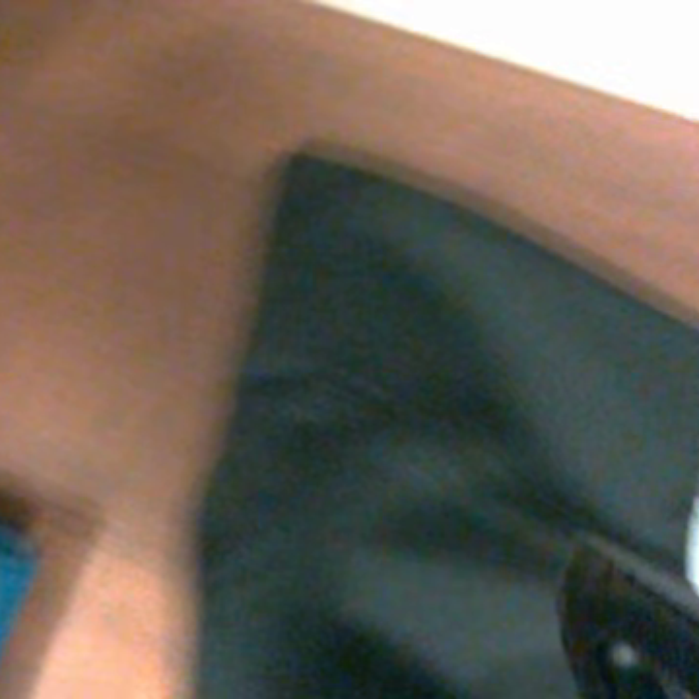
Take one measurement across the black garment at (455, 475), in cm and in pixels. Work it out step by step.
Physical size ≈ 28.0 cm
Endpoints: (232, 421), (685, 532)
Size in pixels = √((685 − 232)² + (532 − 421)²) = 466 px
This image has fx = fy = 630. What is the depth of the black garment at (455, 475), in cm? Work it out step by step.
Depth = focal length × physical size / size in pixels = 630 × 28.0 / 466 = 37.9 cm
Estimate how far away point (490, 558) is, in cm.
37.2
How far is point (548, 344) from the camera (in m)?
0.40
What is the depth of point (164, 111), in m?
0.45
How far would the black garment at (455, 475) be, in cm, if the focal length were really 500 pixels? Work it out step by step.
Depth = focal length × physical size / size in pixels = 500 × 28.0 / 466 = 30.0 cm
